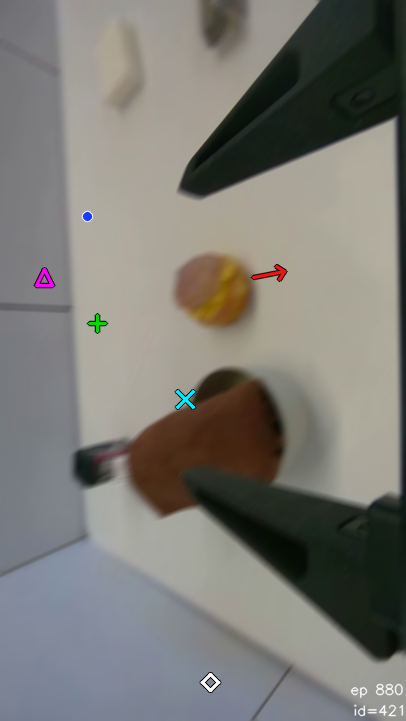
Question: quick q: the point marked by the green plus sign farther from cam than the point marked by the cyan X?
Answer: yes

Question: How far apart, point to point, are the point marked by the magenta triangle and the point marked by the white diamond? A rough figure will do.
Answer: approx 0.58 metres

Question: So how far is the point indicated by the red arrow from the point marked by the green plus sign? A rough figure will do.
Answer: About 0.33 metres, straight-line.

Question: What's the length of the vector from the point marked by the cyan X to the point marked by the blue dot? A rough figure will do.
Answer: About 0.34 metres, straight-line.

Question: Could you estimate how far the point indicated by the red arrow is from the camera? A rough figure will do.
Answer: The depth is 0.34 metres.

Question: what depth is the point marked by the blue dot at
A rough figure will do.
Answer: Approximately 0.57 metres.

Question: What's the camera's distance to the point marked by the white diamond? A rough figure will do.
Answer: I'd say 0.36 metres.

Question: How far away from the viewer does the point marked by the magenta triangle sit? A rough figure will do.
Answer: Approximately 0.60 metres.

